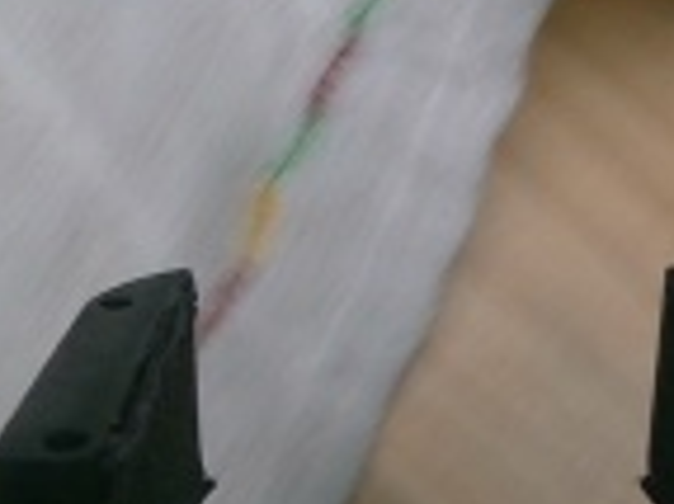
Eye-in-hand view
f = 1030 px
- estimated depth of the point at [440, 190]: 0.16 m
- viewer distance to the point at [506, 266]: 0.15 m
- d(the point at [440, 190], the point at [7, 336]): 0.07 m
